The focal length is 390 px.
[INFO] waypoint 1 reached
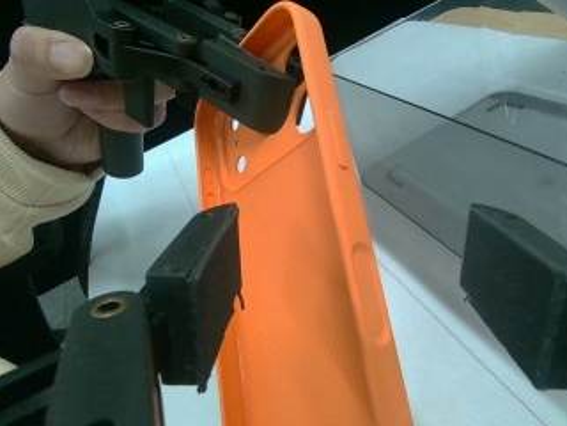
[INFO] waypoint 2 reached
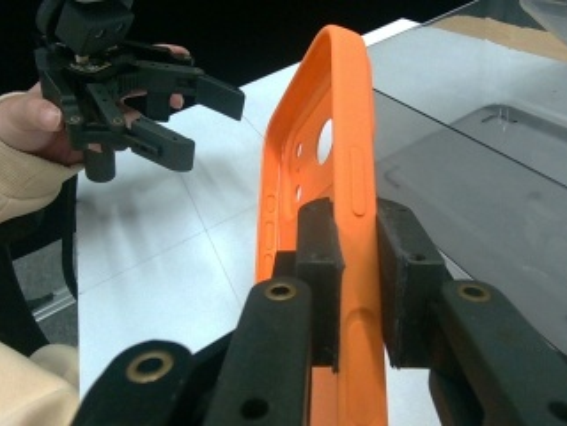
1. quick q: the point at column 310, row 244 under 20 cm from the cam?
Yes
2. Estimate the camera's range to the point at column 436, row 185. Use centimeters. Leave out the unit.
21.7
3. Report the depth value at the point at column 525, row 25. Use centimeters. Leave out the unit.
30.7
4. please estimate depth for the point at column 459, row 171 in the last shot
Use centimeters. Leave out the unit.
18.4
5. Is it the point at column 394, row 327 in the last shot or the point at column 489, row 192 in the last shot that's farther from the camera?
point at column 489, row 192 in the last shot
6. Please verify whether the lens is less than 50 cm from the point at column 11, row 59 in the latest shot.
No
